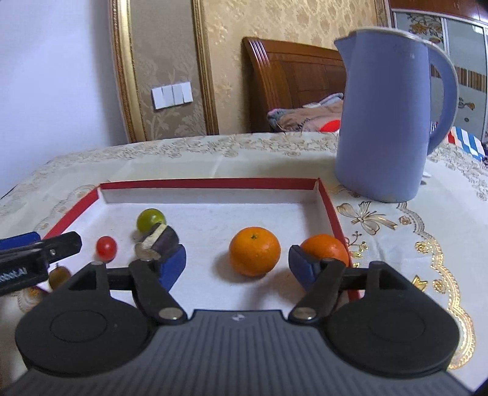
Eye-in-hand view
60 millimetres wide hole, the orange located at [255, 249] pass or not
yep
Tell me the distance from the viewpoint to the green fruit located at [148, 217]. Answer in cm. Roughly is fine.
23
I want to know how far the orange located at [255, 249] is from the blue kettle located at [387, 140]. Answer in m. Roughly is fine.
0.22
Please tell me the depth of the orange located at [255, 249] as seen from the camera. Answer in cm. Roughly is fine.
18
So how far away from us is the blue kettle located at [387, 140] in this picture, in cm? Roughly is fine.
24
